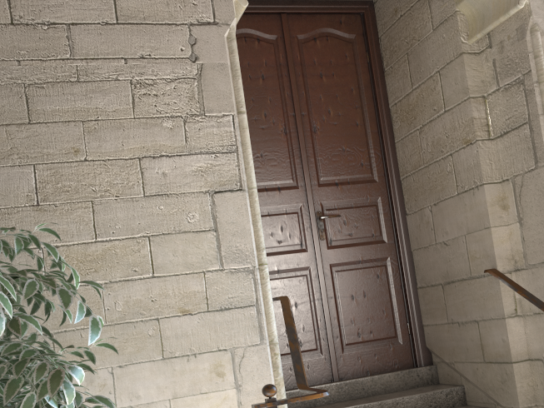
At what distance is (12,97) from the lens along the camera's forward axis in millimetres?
2436

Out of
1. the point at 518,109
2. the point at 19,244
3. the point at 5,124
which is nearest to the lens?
the point at 19,244

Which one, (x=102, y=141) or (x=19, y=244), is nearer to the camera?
(x=19, y=244)

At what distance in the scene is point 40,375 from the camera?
4.93 feet

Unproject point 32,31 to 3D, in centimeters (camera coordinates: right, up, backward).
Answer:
(-78, 56, -250)

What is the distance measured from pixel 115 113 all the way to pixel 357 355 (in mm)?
2000

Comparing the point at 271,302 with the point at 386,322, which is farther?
the point at 386,322

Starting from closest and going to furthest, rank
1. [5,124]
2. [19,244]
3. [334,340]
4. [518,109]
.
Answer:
[19,244] → [5,124] → [518,109] → [334,340]

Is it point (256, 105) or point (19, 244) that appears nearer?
point (19, 244)

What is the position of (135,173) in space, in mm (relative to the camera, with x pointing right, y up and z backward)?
(-457, 100, -2502)

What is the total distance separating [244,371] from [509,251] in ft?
4.88

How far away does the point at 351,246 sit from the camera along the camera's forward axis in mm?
3979

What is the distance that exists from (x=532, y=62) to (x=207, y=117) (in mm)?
1441

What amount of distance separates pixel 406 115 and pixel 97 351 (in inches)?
89.9

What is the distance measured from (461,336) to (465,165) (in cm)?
85

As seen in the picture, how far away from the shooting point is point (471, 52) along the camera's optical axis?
346cm

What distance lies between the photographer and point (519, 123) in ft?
10.6

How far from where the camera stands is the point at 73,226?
7.91 feet

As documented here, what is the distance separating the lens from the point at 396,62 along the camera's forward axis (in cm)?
405

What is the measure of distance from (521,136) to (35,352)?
92.4 inches

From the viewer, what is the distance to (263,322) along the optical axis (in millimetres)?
2529

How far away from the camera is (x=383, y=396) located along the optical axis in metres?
3.67

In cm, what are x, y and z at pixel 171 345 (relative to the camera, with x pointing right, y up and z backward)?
(-33, -47, -242)
